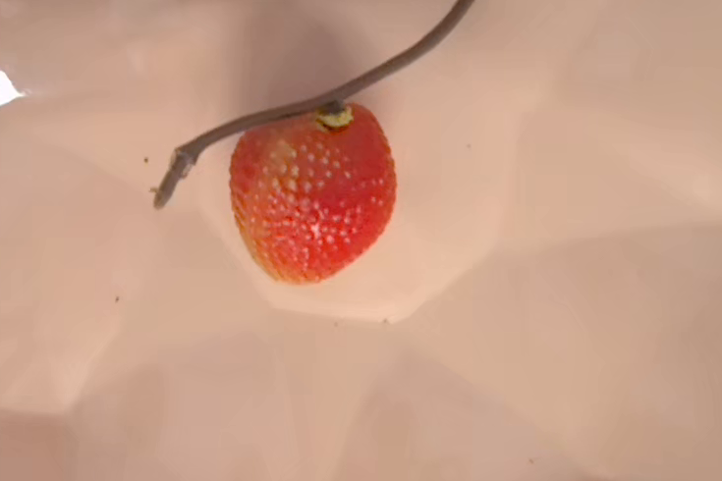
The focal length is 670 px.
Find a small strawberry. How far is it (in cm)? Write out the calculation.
Position in the image: (313, 166)
Opposite edges: (235, 217), (395, 177)
Size in the image = √((395 - 235)² + (217 - 177)²) = 165 px
True size ≈ 3.5 cm
Distance = focal length × true size / size in the image = 670 × 3.5 / 165 = 14.2 cm
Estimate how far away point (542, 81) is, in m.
0.17
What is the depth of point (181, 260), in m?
0.17
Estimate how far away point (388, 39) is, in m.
0.17
